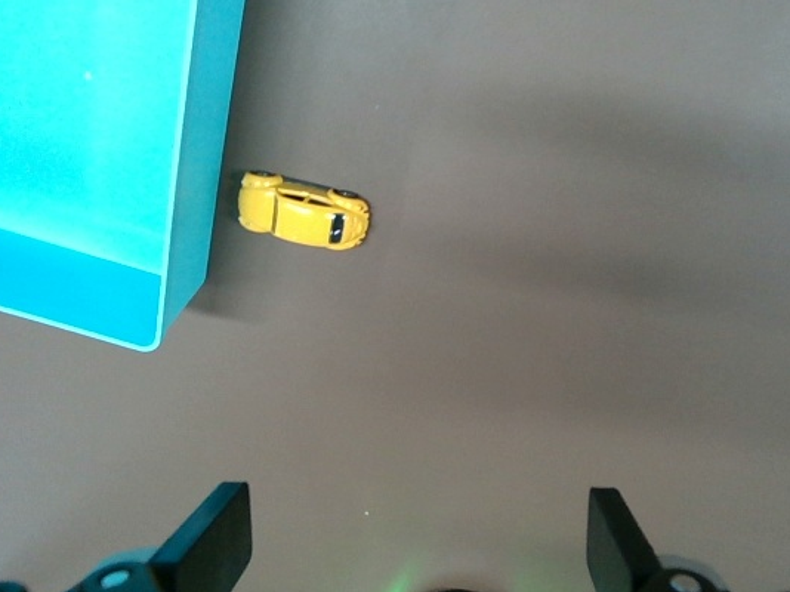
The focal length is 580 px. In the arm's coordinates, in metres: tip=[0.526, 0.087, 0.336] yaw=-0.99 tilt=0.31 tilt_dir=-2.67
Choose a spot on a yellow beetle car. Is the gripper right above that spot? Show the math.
Yellow beetle car: pixel (306, 213)
Going straight down, the gripper lands at: (458, 219)
Error right in the picture ≈ -0.117 m
Error up in the picture ≈ 0.015 m
Picture right, in the arm's axes = (cos(yaw), sin(yaw)) = (cos(-0.99), sin(-0.99)) = (0.549, -0.836)
Picture up, in the arm's axes = (-sin(yaw), cos(yaw)) = (0.836, 0.549)
Move = error right * picture right + error up * picture up = -0.117 * (0.549, -0.836) + 0.015 * (0.836, 0.549) = (-0.052, 0.106) m
Target = tip + move = (0.526, 0.087) + (-0.052, 0.106) = (0.474, 0.193) m
Distance to move = sqrt((-0.052)^2 + 0.106^2) = 0.118 m
Lined up (within 0.02 m)? 0.118 >= 0.02, so no
